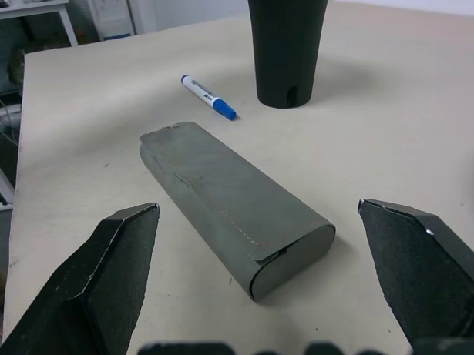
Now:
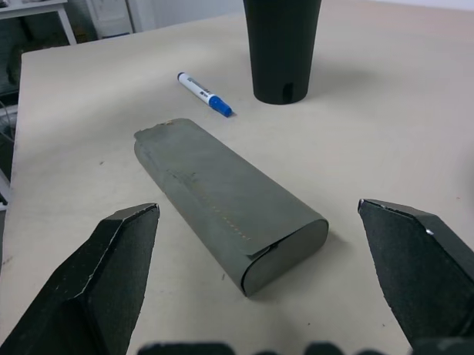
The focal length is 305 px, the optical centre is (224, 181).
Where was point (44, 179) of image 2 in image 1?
[49, 181]
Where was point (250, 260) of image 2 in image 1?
[259, 265]
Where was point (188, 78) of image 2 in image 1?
[192, 81]
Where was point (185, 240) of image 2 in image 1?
[191, 244]
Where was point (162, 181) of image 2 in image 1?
[168, 184]
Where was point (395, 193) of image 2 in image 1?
[400, 198]
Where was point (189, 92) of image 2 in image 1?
[194, 95]
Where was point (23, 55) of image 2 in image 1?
[25, 56]
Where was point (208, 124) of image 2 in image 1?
[212, 127]
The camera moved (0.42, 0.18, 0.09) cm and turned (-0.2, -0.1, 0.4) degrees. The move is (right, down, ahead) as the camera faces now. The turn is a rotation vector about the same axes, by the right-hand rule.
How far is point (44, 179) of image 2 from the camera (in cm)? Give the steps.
Same point in image 1: (49, 181)
Lens distortion: small
Corrected for the turn = (49, 181) rotated by (0.2, 0.1, -0.4) degrees = (50, 181)
Parallax in x = 50 - 44 = 6 px, too small to triangulate
Depth by eye: about 22.9 cm
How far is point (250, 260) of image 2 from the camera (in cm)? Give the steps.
Same point in image 1: (259, 265)
Lens distortion: small
Corrected for the turn = (259, 265) rotated by (0.2, 0.1, -0.4) degrees = (260, 264)
Parallax in x = 260 - 250 = 10 px
Pixels from centre = 260 - 224 = 36 px
Depth = (focal length * move right - pixels from centre * move ahead) / parallax = (305 * 0.42 - 36 * 0.09) / 10 = (128.1 - 3.24) / 10 = 124.86 / 10 = 12.5 cm
